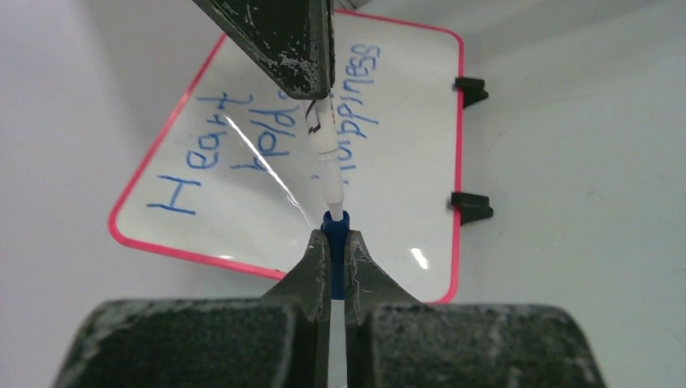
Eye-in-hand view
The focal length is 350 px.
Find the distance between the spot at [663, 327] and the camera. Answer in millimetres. The depth is 188 mm.
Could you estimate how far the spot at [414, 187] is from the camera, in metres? It's about 0.307 m away.
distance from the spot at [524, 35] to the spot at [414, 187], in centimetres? About 23.6 cm.
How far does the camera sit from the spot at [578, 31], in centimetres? I'd estimate 33.7 cm.
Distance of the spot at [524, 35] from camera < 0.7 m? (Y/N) Y
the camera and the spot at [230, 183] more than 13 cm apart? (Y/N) Y
